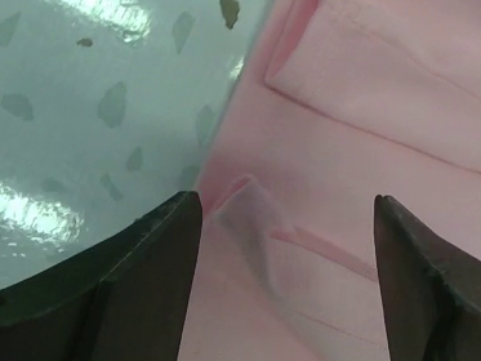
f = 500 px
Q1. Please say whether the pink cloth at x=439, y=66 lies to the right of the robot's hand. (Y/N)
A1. Y

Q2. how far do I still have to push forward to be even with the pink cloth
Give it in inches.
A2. About 3.1 inches.

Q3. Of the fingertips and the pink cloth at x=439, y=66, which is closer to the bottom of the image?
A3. The fingertips.

